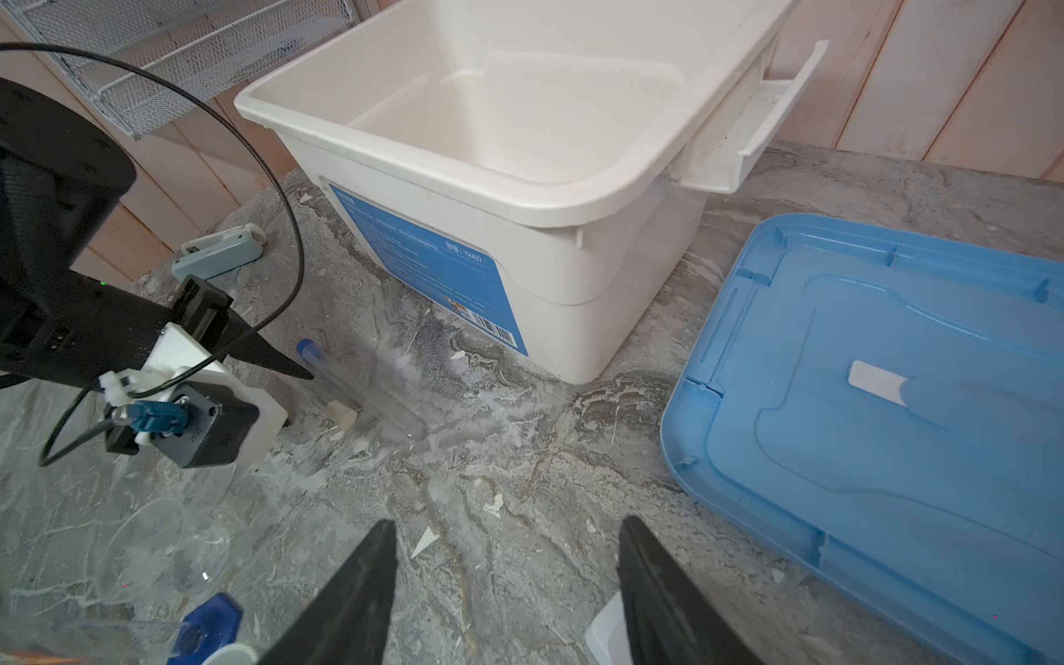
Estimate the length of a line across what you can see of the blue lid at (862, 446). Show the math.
True span ≈ 24.5 cm
Edge pixels: (862, 224), (862, 601)
Apparent span = 601 - 224 = 377 px
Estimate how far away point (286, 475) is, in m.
0.28
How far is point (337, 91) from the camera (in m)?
0.33
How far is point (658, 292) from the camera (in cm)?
30.7
